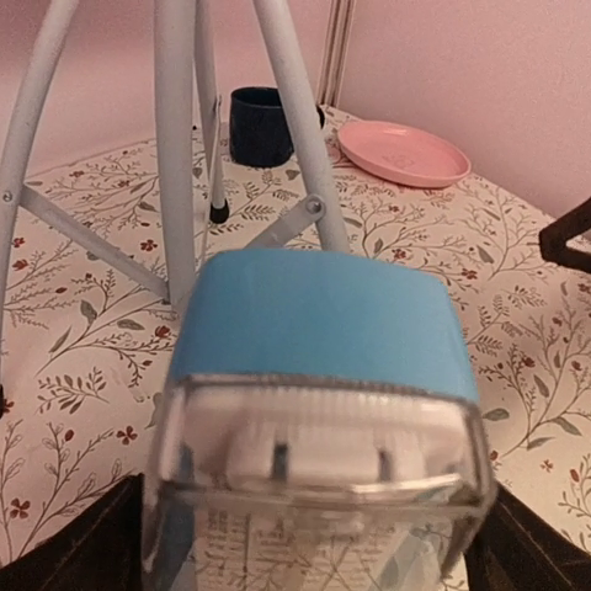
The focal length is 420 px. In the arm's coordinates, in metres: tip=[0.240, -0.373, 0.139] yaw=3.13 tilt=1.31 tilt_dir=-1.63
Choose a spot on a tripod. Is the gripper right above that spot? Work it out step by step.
Tripod: at (182, 27)
Going straight down, the gripper lands at: (307, 502)
Offset right in the picture ≈ -0.069 m
Offset up in the picture ≈ 0.159 m
Picture right, in the arm's axes = (cos(yaw), sin(yaw)) = (cos(3.13), sin(3.13)) = (-1.000, 0.012)
Picture up, in the arm's axes = (-sin(yaw), cos(yaw)) = (-0.012, -1.000)
Move = offset right × picture right + offset up × picture up = -0.069 × (-1.000, 0.012) + 0.159 × (-0.012, -1.000) = (0.067, -0.160) m
New position = tip + move = (0.240, -0.373) + (0.067, -0.160) = (0.307, -0.533) m
Length of the move = √(0.067² + (-0.160)²) = 0.173 m
Lined up (within 0.02 m)? 0.173 ≥ 0.02, so no
